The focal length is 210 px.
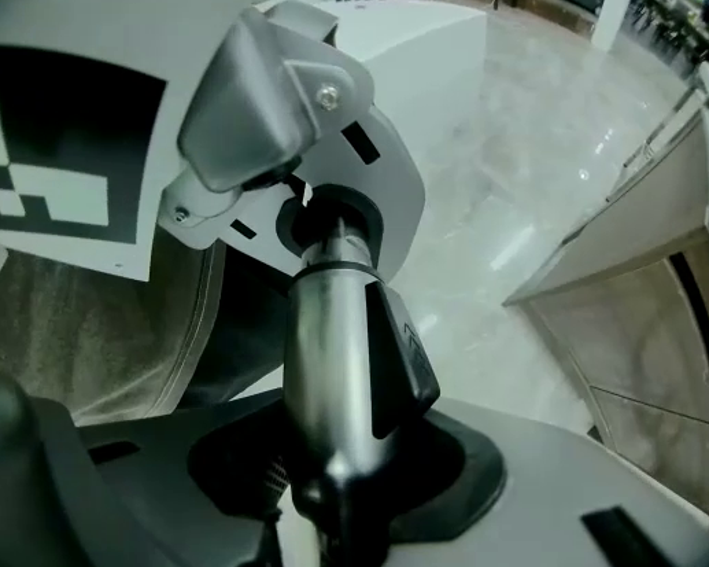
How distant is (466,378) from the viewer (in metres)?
0.738

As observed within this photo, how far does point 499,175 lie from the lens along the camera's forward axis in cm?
83.5

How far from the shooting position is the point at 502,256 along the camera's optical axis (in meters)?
0.784

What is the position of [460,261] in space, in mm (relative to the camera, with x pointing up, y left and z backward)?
(93, -445, -831)

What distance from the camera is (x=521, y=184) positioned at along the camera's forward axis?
0.799 m

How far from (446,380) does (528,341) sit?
0.376 m

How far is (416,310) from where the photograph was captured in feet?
2.772

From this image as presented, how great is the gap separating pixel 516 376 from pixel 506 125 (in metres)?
1.252

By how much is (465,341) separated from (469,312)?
0.382 ft

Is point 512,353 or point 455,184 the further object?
point 455,184

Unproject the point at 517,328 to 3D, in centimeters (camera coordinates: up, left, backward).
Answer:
(-17.8, -66.0, -71.7)

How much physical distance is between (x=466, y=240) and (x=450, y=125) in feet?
2.210

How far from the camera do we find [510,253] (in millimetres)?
775

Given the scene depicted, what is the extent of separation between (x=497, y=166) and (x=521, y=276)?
547 mm

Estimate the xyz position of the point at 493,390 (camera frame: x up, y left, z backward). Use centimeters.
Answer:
(-42.2, -55.8, -69.7)

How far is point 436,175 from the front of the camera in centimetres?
91.7

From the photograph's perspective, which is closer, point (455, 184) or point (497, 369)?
point (497, 369)

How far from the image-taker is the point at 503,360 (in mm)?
709

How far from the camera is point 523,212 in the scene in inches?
30.80

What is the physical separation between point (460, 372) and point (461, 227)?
0.610 meters
